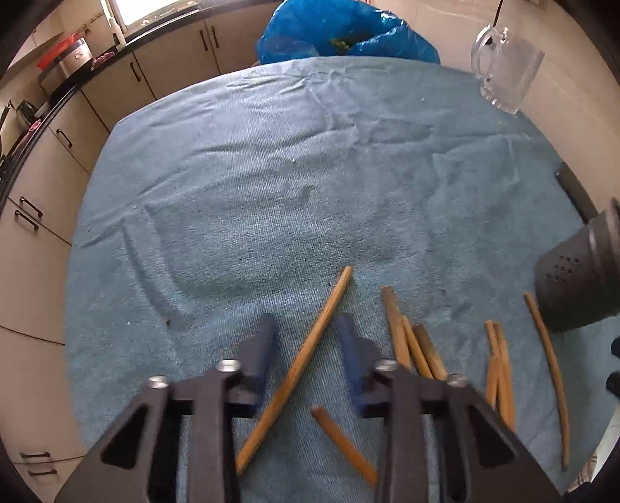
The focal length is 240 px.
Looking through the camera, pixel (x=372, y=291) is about 134 millimeters away.
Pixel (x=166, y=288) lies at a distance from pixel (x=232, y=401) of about 103 millimeters.
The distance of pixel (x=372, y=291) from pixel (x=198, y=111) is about 262 millimeters.
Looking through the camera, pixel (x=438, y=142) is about 183 millimeters away.
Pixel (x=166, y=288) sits 137 millimeters from the camera.
